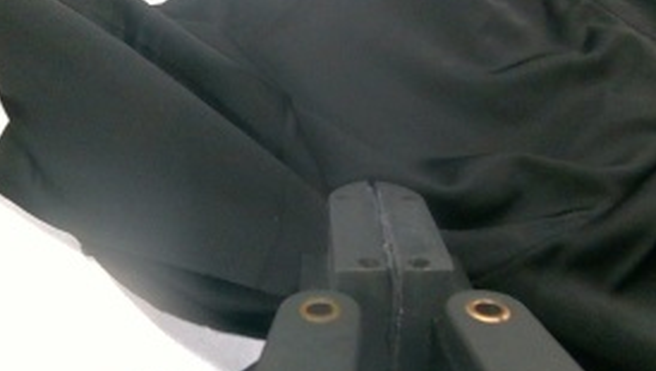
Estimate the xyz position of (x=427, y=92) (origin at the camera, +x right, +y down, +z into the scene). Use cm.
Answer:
(3.5, -3.3, 18.5)

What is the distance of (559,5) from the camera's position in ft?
0.651

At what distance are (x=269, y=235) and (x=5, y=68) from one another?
104 mm

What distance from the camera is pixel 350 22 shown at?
209 mm

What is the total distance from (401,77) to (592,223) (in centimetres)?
8.5

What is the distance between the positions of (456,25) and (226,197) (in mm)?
110

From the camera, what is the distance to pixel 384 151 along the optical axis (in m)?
0.172

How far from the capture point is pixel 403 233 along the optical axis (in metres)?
0.089

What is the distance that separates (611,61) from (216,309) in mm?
153

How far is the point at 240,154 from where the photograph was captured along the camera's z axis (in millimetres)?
163

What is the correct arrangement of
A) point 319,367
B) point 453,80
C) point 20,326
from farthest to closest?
point 453,80
point 20,326
point 319,367

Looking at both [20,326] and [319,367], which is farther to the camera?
[20,326]

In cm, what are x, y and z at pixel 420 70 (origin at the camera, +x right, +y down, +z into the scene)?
(3.4, -4.2, 19.1)

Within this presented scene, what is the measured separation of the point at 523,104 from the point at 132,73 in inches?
5.07

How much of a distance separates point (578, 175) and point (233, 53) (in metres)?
0.133

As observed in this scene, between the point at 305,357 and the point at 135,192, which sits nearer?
the point at 305,357

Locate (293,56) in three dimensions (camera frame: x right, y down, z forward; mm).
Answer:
(-14, -51, 205)

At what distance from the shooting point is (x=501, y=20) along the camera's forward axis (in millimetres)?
198

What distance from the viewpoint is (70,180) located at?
0.169m

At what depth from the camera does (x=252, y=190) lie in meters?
0.160

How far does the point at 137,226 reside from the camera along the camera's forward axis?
0.161m

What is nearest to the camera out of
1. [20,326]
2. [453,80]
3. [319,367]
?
[319,367]
